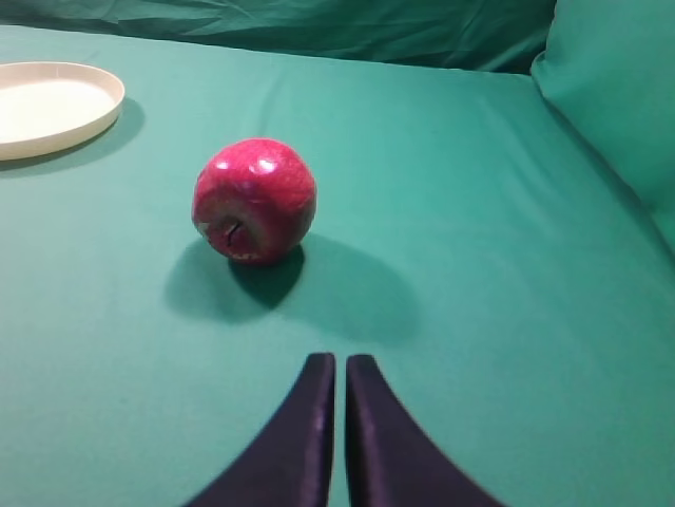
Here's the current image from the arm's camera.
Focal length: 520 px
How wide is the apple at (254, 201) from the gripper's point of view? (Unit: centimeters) 7.8 centimeters
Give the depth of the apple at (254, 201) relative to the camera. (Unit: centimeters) 29.9 centimeters
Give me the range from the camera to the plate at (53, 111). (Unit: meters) 0.501 meters
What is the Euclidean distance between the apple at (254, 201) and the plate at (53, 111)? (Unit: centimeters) 31.8 centimeters
